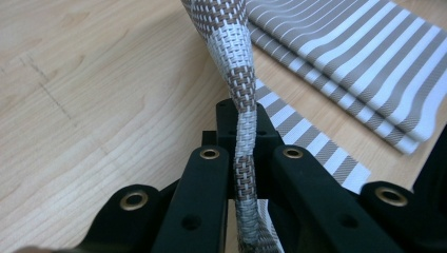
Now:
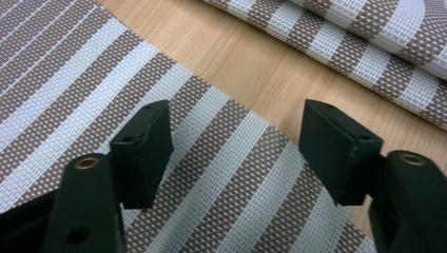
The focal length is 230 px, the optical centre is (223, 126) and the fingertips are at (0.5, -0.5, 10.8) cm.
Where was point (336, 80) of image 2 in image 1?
[350, 118]
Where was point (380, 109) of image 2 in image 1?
[367, 135]
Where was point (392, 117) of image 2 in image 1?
[373, 140]
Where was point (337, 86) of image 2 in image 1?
[350, 121]
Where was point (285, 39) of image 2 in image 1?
[328, 96]
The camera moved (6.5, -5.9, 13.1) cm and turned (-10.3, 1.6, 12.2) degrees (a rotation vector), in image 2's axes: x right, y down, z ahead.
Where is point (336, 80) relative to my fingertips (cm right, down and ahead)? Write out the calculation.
Match in image 1: (350, 118)
Lens distortion: small
Without the rotation = (350, 118) rotated by (10.3, -1.6, -12.2) degrees = (337, 50)
Shift in y = 50 - 80 = -30 px
Pixels from centre = 50 - 126 = -76 px
Depth = (focal length * move down - pixels from centre * move ahead) / shift = (230 * (-5.9) - (-76) * 13.1) / (-30) = (-1357 - (-995.6)) / (-30) = -361.4 / (-30) = 12.0 cm
Right of the camera = (x - centre x) * depth / focal length = (336 - 223) * 12.0 / 230 = 5.9 cm
Down from the camera = (y - centre y) * depth / focal length = (80 - 126) * 12.0 / 230 = -2.4 cm
From the fingertips = (right, down, depth) - fingertips = (5.9, -2.4, 12.0) - (0.5, -0.5, 10.8) = (5.4, -1.9, 1.2) cm
Is that point where the fingertips would close? no
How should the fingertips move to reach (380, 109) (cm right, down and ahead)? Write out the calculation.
Match in image 1: (367, 135)
Lens distortion: small
Without the rotation = (367, 135) rotated by (10.3, -1.6, -12.2) degrees = (355, 64)
Shift in y = 64 - 109 = -45 px
Pixels from centre = 64 - 126 = -62 px
Depth = (focal length * move down - pixels from centre * move ahead) / shift = (230 * (-5.9) - (-62) * 13.1) / (-45) = (-1357 - (-812.2)) / (-45) = -544.8 / (-45) = 12.1 cm
Right of the camera = (x - centre x) * depth / focal length = (380 - 223) * 12.1 / 230 = 8.3 cm
Down from the camera = (y - centre y) * depth / focal length = (109 - 126) * 12.1 / 230 = -0.9 cm
From the fingertips = (right, down, depth) - fingertips = (8.3, -0.9, 12.1) - (0.5, -0.5, 10.8) = (7.8, -0.4, 1.3) cm
Is that point where the fingertips would close? no
